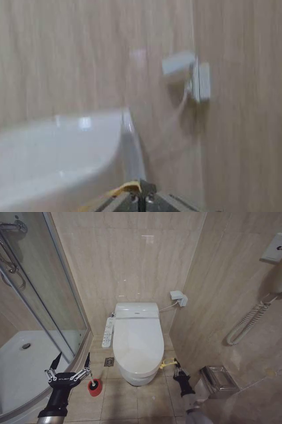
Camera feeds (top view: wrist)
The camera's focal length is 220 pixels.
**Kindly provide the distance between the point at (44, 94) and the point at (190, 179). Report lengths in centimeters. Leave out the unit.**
60.4

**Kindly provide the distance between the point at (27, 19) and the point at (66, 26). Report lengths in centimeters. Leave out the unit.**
14.2

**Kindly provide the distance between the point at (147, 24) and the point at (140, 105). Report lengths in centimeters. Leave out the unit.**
22.0

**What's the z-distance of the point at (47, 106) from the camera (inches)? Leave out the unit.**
31.4

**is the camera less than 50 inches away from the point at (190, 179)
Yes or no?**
Yes

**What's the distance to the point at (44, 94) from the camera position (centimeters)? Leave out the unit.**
79.4

